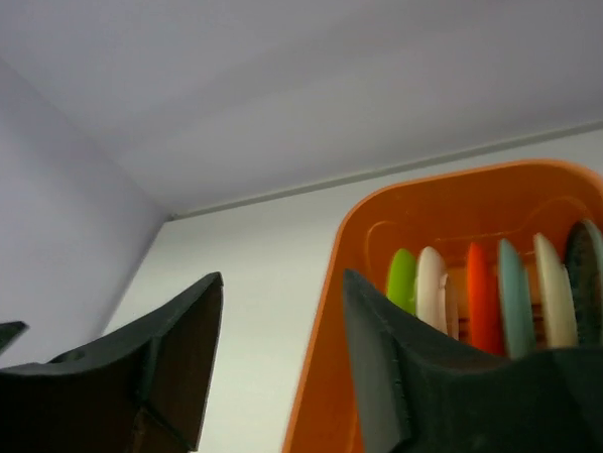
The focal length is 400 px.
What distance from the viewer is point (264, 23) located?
62.8cm

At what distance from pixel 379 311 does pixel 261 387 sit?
0.526 metres

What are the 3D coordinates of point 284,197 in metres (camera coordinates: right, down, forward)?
(-0.037, -0.064, 0.881)

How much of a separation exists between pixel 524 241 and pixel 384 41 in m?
0.355

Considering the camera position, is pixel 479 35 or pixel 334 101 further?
pixel 334 101

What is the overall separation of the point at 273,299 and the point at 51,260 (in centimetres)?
51.1

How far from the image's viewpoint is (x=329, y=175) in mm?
864

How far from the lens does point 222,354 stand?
654 millimetres

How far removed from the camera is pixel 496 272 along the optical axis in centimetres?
35.7

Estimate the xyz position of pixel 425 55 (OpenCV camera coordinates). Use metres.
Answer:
(0.189, -0.261, 0.609)

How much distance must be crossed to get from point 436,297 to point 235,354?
0.382 meters

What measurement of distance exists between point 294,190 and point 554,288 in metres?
0.623

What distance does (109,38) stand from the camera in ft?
2.359

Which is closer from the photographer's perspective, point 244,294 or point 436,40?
point 436,40

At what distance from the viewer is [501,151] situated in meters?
0.651

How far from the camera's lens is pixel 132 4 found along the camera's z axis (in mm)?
654

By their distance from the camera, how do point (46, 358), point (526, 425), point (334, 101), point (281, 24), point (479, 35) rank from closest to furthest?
point (526, 425)
point (479, 35)
point (281, 24)
point (334, 101)
point (46, 358)

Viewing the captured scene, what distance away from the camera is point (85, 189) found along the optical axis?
914mm

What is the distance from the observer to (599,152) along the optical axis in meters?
0.557

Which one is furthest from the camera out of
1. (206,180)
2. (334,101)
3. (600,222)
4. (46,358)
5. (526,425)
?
(206,180)

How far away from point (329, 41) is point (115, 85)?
1.515ft

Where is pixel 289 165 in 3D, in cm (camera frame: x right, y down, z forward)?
(-2.6, -13.2, 87.3)

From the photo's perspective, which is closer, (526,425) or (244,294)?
(526,425)
